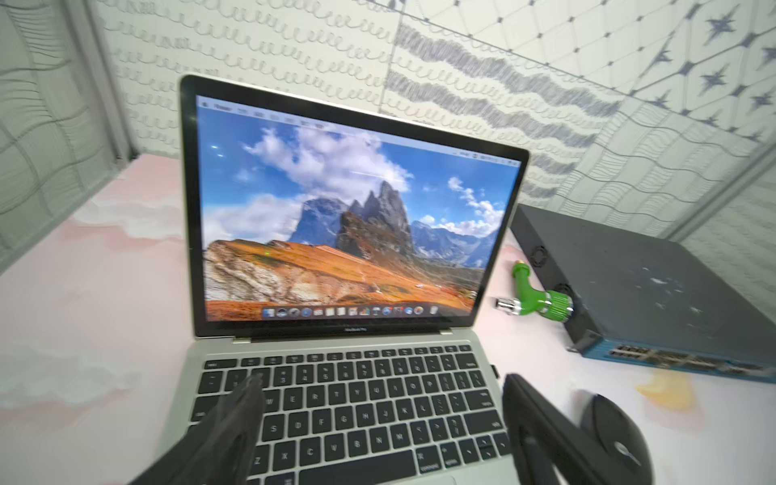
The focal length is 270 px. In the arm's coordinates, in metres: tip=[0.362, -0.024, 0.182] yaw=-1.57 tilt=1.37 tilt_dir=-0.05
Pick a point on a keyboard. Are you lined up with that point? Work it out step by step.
Keyboard: pixel (356, 403)
Spot straight below the gripper: below the image
Offset right in the image ≈ 0.019 m
Offset up in the image ≈ 0.061 m
Image right, in the arm's axes = (cos(yaw), sin(yaw)) = (cos(-1.57), sin(-1.57)) = (0.001, -1.000)
Image up, in the arm's axes = (-sin(yaw), cos(yaw)) = (1.000, 0.001)
Move = offset right × image right + offset up × image up = 0.019 × (0.001, -1.000) + 0.061 × (1.000, 0.001) = (0.061, -0.019) m
New position = tip + move = (0.362, -0.024) + (0.061, -0.019) = (0.423, -0.043) m
Length of the move = √(0.061² + (-0.019)²) = 0.064 m
Lined up (within 0.02 m)? 0.064 ≥ 0.02, so no
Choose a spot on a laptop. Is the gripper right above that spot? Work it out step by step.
Laptop: pixel (336, 251)
Spot straight below the gripper: below the image
Offset right in the image ≈ -0.025 m
Offset up in the image ≈ 0.144 m
Image right, in the arm's axes = (cos(yaw), sin(yaw)) = (cos(-1.57), sin(-1.57)) = (0.001, -1.000)
Image up, in the arm's axes = (-sin(yaw), cos(yaw)) = (1.000, 0.001)
Move = offset right × image right + offset up × image up = -0.025 × (0.001, -1.000) + 0.144 × (1.000, 0.001) = (0.144, 0.025) m
New position = tip + move = (0.362, -0.024) + (0.144, 0.025) = (0.506, 0.001) m
Length of the move = √(0.144² + 0.025²) = 0.146 m
Lined up (within 0.02 m)? 0.146 ≥ 0.02, so no
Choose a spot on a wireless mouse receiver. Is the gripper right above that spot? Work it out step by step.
Wireless mouse receiver: pixel (494, 370)
Spot straight below the gripper: below the image
Offset right in the image ≈ 0.178 m
Offset up in the image ≈ 0.111 m
Image right, in the arm's axes = (cos(yaw), sin(yaw)) = (cos(-1.57), sin(-1.57)) = (0.001, -1.000)
Image up, in the arm's axes = (-sin(yaw), cos(yaw)) = (1.000, 0.001)
Move = offset right × image right + offset up × image up = 0.178 × (0.001, -1.000) + 0.111 × (1.000, 0.001) = (0.111, -0.178) m
New position = tip + move = (0.362, -0.024) + (0.111, -0.178) = (0.473, -0.202) m
Length of the move = √(0.111² + (-0.178)²) = 0.210 m
Lined up (within 0.02 m)? 0.210 ≥ 0.02, so no
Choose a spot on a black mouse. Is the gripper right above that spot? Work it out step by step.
Black mouse: pixel (617, 441)
Spot straight below the gripper: below the image
Offset right in the image ≈ 0.292 m
Offset up in the image ≈ 0.051 m
Image right, in the arm's axes = (cos(yaw), sin(yaw)) = (cos(-1.57), sin(-1.57)) = (0.001, -1.000)
Image up, in the arm's axes = (-sin(yaw), cos(yaw)) = (1.000, 0.001)
Move = offset right × image right + offset up × image up = 0.292 × (0.001, -1.000) + 0.051 × (1.000, 0.001) = (0.051, -0.292) m
New position = tip + move = (0.362, -0.024) + (0.051, -0.292) = (0.413, -0.316) m
Length of the move = √(0.051² + (-0.292)²) = 0.296 m
Lined up (within 0.02 m)? 0.296 ≥ 0.02, so no
